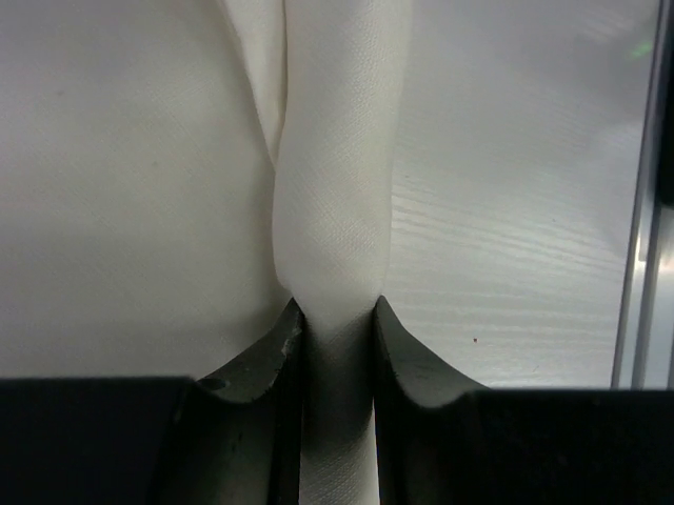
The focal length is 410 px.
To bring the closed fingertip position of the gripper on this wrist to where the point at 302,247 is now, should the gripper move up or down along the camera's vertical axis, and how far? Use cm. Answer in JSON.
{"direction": "up", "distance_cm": 2.1}

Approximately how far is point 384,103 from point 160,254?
0.09 metres

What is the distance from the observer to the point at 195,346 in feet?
0.46

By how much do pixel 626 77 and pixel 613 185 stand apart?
58 millimetres

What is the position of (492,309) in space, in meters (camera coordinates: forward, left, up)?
(0.186, -0.068, -0.025)

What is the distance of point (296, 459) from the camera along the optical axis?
0.334 ft

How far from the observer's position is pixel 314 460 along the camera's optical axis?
0.13 metres

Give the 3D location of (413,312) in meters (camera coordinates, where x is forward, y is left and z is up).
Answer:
(0.171, -0.029, -0.024)

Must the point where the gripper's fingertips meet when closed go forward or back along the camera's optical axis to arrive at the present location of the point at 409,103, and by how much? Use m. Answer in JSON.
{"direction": "forward", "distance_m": 0.019}

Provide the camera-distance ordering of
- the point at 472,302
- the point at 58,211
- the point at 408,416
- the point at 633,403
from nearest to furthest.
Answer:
the point at 633,403 < the point at 408,416 < the point at 58,211 < the point at 472,302

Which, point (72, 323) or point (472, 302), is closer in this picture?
point (72, 323)

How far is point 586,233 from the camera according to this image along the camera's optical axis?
0.21 meters

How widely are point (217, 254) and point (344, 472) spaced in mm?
84

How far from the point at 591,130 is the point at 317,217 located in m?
0.16

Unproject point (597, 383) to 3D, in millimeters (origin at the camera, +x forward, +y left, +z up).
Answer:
(212, -132, -67)

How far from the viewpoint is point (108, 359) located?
0.430ft

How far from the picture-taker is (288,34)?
13.9cm

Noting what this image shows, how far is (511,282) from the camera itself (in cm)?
19.0

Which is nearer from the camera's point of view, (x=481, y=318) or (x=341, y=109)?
(x=341, y=109)

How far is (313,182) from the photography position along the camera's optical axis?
0.13 metres

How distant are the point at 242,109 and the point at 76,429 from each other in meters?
0.13

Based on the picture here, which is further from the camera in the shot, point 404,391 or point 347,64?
point 347,64

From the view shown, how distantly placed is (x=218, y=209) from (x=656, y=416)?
0.433 feet

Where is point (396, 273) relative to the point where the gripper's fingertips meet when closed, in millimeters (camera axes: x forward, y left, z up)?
(19, -23, 11)

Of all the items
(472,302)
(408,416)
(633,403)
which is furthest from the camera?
(472,302)

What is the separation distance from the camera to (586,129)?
205 millimetres

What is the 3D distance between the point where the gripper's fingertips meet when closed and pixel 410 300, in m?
0.04
